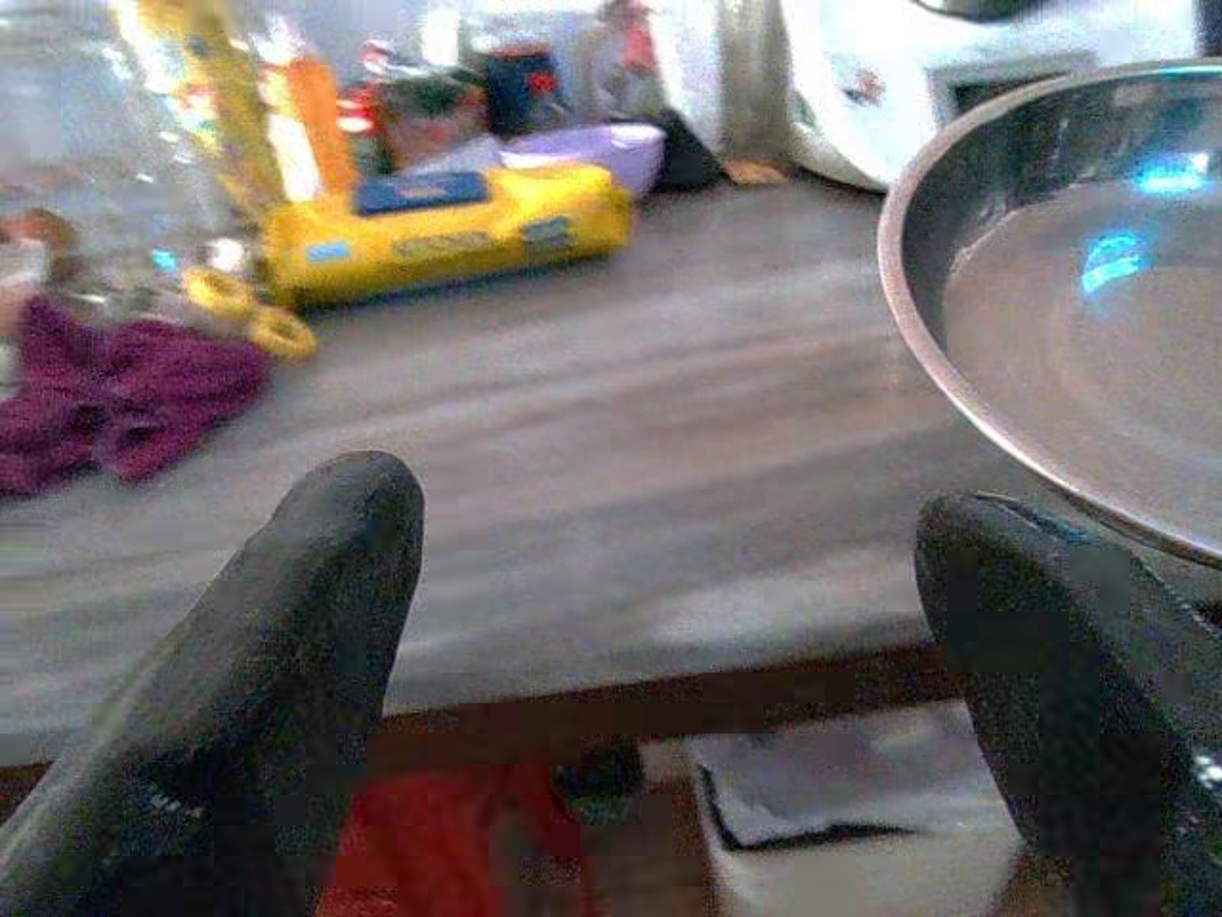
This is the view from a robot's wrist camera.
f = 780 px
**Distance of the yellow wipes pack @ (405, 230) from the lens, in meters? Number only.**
0.48

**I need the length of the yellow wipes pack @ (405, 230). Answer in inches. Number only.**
9

